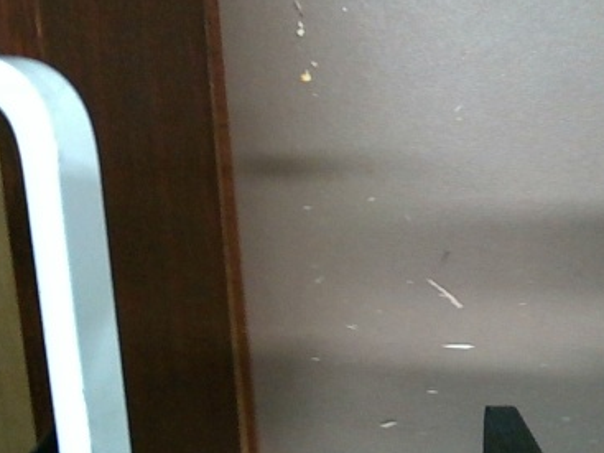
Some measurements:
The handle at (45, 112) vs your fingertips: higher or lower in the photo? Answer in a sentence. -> In the photo, the handle at (45, 112) appears higher than the fingertips.
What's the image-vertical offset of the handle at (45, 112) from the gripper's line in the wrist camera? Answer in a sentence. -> The handle at (45, 112) is 3.1 inches up.
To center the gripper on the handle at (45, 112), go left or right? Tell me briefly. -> Left, I think.
